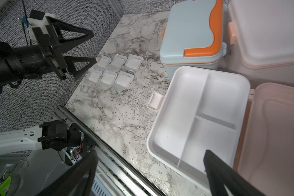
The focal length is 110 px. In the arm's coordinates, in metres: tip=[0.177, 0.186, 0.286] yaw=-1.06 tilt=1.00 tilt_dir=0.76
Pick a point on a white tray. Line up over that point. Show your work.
White tray: pixel (198, 110)
Going straight down, the gripper lands at: (178, 158)
Offset right in the picture: about 0.053 m
Offset up in the picture: about 0.093 m
Picture right, in the arm's axes = (cos(yaw), sin(yaw)) = (cos(-1.06), sin(-1.06)) = (0.489, -0.872)
Picture up, in the arm's axes = (-sin(yaw), cos(yaw)) = (0.872, 0.489)
Move = offset right * picture right + offset up * picture up = 0.053 * (0.489, -0.872) + 0.093 * (0.872, 0.489) = (0.107, -0.001) m
New position = tip + move = (0.177, 0.186) + (0.107, -0.001) = (0.284, 0.185) m
Distance to move = sqrt(0.107^2 + (-0.001)^2) = 0.107 m
Lined up already (within 0.02 m)? 0.107 >= 0.02, so no
